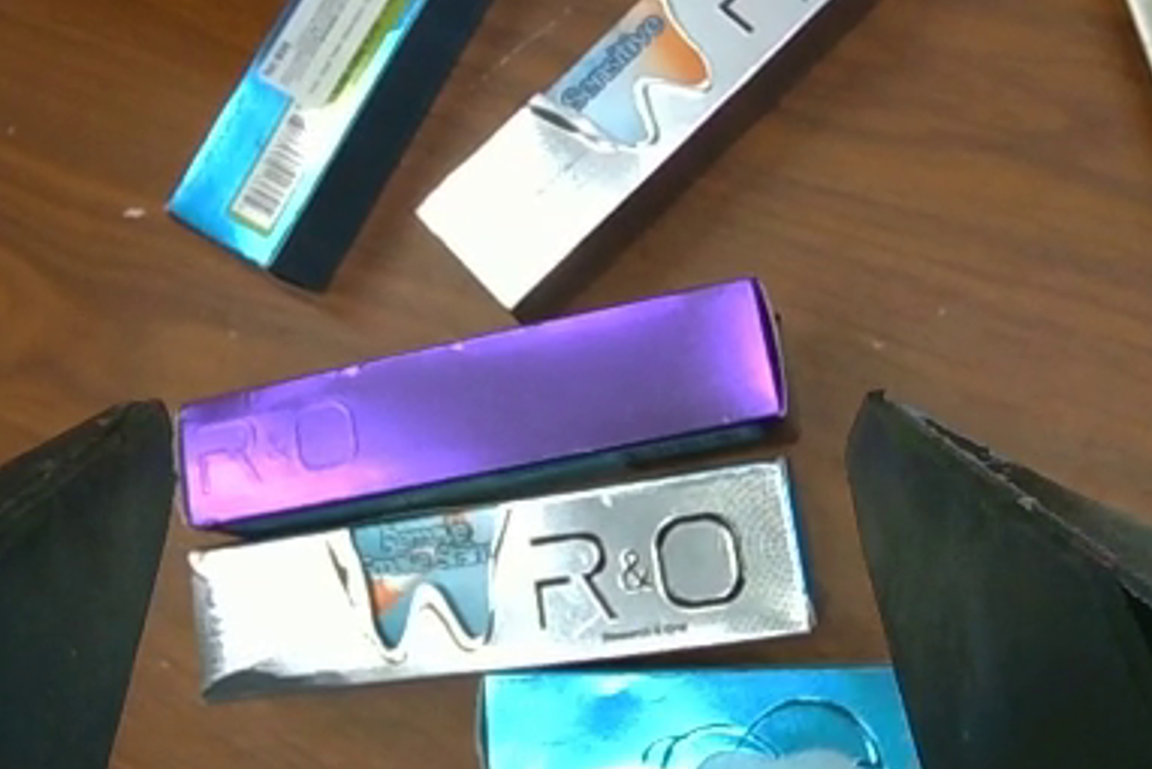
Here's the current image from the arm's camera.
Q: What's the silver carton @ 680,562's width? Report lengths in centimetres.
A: about 4.6 centimetres
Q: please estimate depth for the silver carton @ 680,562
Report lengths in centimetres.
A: about 32.9 centimetres
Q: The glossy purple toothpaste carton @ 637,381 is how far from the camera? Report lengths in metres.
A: about 0.335 metres
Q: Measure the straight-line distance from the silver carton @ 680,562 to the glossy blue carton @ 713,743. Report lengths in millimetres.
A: about 48 millimetres
